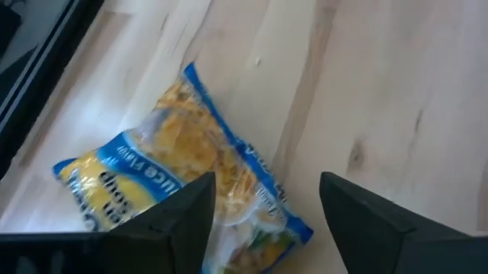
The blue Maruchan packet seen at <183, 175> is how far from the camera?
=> Approximately 141 millimeters
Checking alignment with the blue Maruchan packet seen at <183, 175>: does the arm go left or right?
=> Left
